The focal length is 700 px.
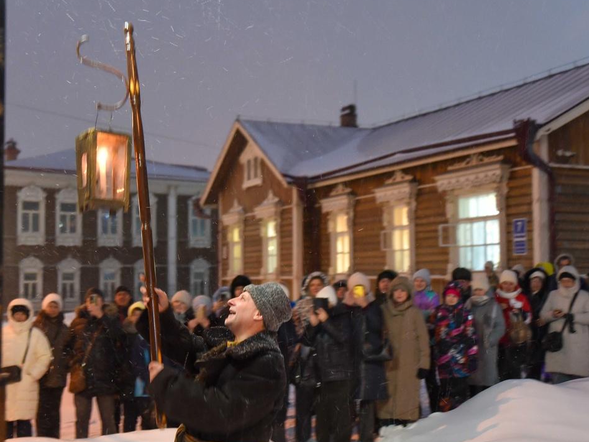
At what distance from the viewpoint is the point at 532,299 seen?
992 centimetres

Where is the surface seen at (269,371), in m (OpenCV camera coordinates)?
(-0.10, 0.61, 2.83)

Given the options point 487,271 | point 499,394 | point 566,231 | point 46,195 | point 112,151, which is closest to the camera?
point 112,151

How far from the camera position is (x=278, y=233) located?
21617 millimetres

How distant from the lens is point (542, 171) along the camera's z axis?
528 inches

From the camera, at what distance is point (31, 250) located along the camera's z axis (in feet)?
113

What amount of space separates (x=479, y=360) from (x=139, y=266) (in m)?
30.2

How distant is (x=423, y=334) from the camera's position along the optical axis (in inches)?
307

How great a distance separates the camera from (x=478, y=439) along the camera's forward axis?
666 centimetres

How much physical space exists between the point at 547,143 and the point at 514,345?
6.18 metres

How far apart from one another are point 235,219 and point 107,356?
17.4 metres

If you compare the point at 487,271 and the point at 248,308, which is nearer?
the point at 248,308

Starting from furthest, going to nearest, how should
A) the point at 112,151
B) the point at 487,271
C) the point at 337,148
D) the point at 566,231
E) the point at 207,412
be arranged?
the point at 337,148 → the point at 566,231 → the point at 487,271 → the point at 112,151 → the point at 207,412

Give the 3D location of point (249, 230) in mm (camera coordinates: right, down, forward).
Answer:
(-1541, 320, 23917)

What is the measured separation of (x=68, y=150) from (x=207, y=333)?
3679 centimetres

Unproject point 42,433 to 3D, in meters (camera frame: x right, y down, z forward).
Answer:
(-2.68, 2.26, 7.33)

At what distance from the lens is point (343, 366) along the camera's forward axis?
7423mm

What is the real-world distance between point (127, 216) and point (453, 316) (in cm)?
3127

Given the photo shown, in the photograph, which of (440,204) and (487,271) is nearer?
(487,271)

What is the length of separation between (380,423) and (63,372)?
11.8 ft

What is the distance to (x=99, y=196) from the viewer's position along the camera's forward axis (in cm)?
402

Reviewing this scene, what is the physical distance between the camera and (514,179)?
13952 mm

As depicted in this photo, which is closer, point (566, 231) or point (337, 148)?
point (566, 231)
